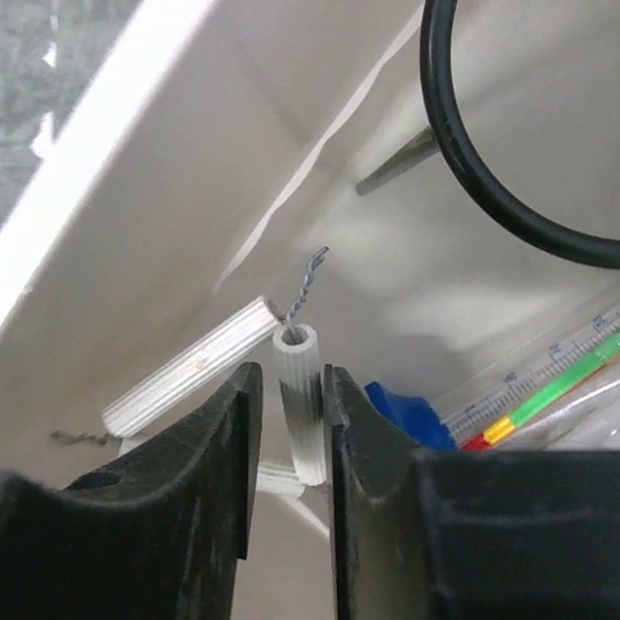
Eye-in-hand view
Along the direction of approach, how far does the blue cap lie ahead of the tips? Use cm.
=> approx. 2.6 cm
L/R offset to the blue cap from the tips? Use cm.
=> right: 4.0 cm
